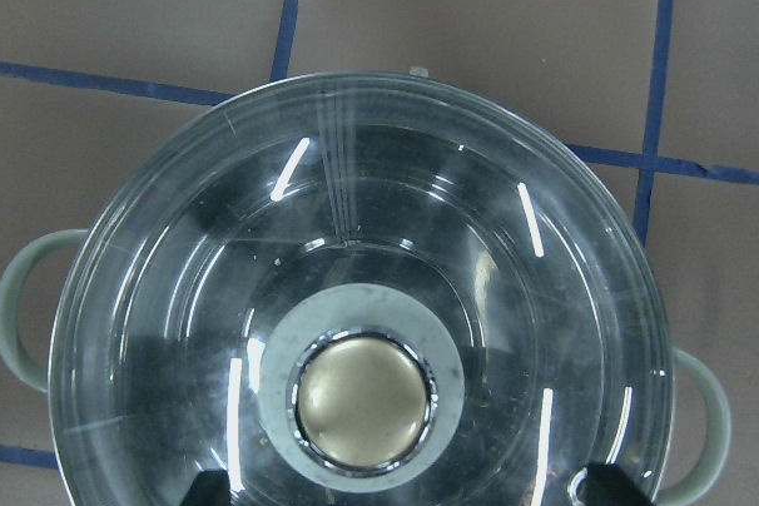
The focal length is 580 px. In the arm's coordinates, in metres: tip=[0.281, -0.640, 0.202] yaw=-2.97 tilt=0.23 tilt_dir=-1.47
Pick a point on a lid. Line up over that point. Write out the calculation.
Lid: at (362, 296)
Going straight down, the gripper lands at: (402, 474)
Offset right in the image ≈ -0.010 m
Offset up in the image ≈ 0.052 m
Image right, in the arm's axes = (cos(yaw), sin(yaw)) = (cos(-2.97), sin(-2.97)) = (-0.985, -0.171)
Image up, in the arm's axes = (-sin(yaw), cos(yaw)) = (0.171, -0.985)
Move = offset right · image right + offset up · image up = -0.010 · (-0.985, -0.171) + 0.052 · (0.171, -0.985) = (0.019, -0.050) m
Goal = tip + move = (0.281, -0.640) + (0.019, -0.050) = (0.300, -0.690) m
Length of the move = √(0.019² + (-0.050)²) = 0.053 m
Lined up before moving (within 0.02 m)? 0.053 ≥ 0.02, so no
